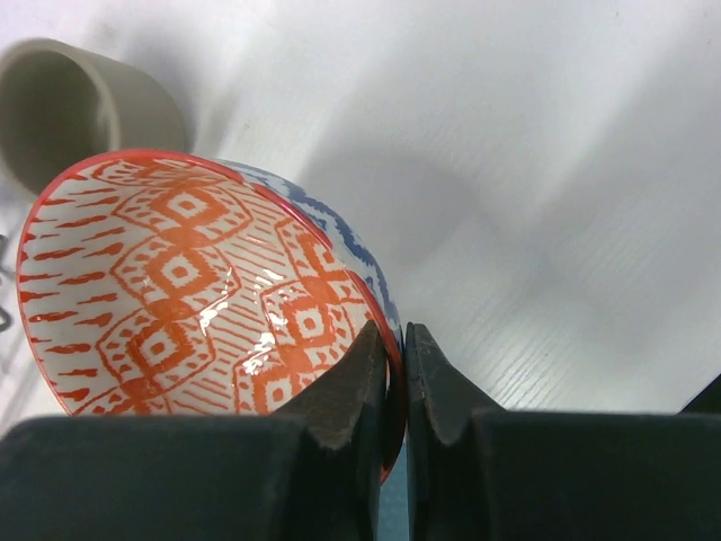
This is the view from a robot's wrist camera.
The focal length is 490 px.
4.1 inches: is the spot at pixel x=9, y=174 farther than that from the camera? Yes.
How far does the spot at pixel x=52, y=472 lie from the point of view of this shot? The camera is 33 millimeters from the spot at pixel x=52, y=472.
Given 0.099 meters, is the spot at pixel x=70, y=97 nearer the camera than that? No.
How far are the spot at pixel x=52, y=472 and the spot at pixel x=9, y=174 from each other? Estimated: 229 millimeters.
